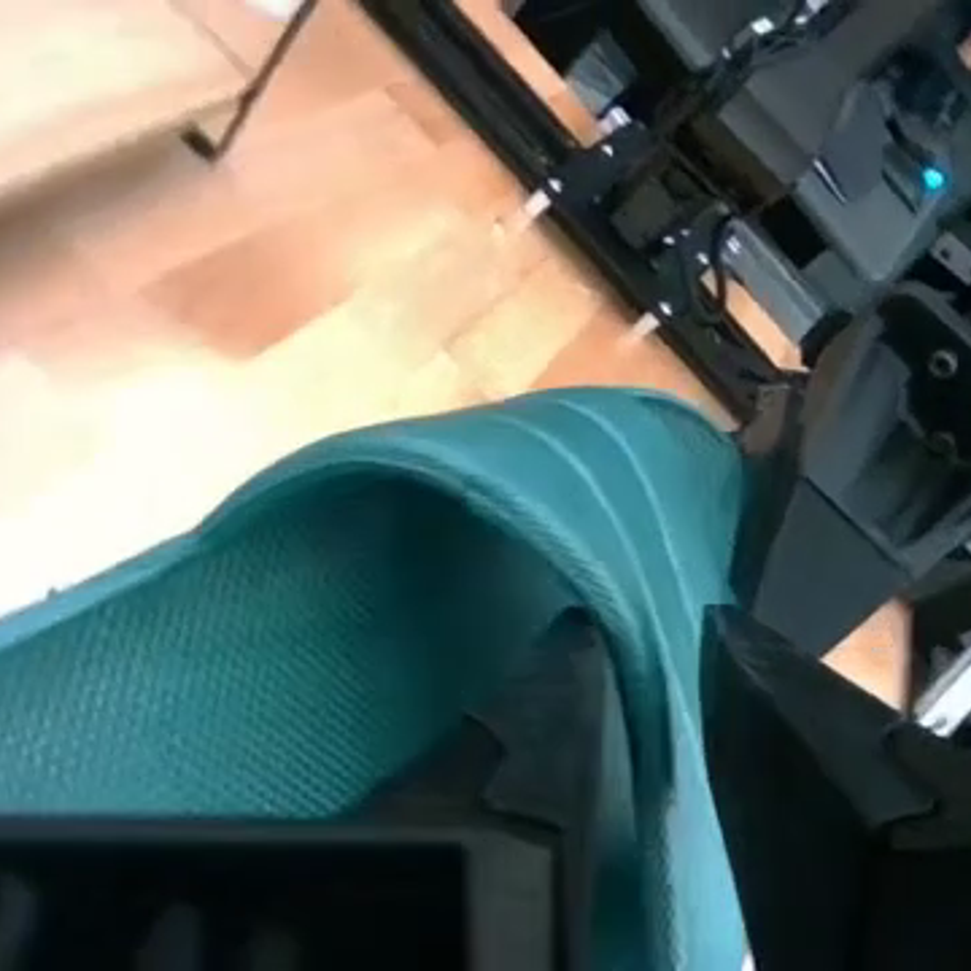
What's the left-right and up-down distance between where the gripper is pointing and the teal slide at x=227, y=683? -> You point straight at the teal slide at x=227, y=683 after moving 0.063 m to the left and 0.021 m down.
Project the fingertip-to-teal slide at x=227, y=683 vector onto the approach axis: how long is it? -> The approach-axis offset between the TCP and the teal slide at x=227, y=683 is 0.024 m.
